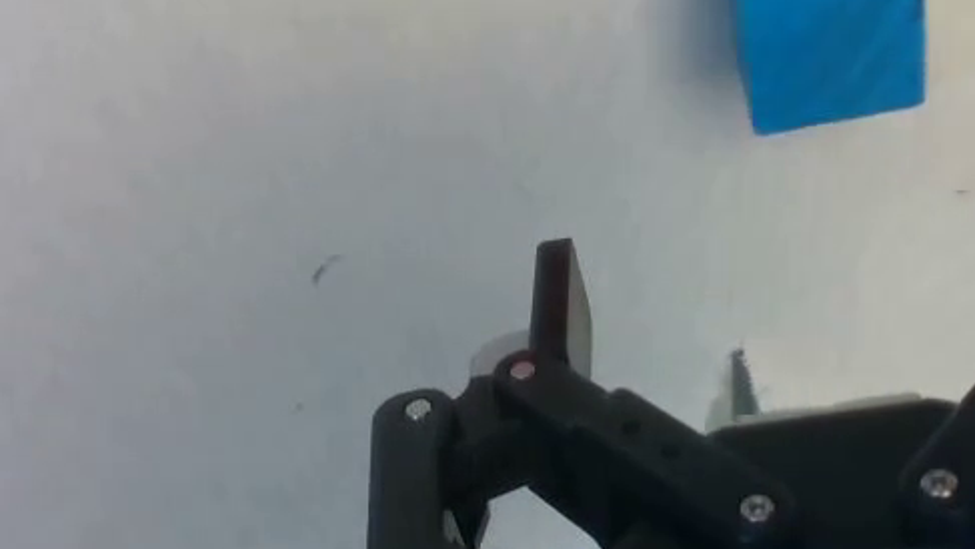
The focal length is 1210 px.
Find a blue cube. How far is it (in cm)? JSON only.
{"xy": [821, 7], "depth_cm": 32.3}
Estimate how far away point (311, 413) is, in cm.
48.1
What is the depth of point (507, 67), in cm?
38.6
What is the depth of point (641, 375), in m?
0.473
